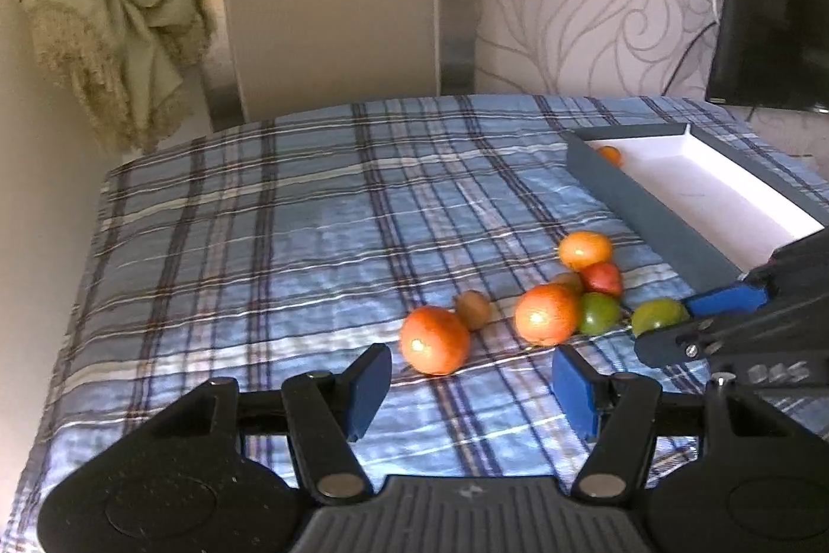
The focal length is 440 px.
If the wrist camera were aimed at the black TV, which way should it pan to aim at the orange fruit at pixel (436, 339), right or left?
Left.
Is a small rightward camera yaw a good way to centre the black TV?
Yes.
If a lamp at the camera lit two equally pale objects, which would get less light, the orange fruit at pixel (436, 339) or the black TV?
The black TV.
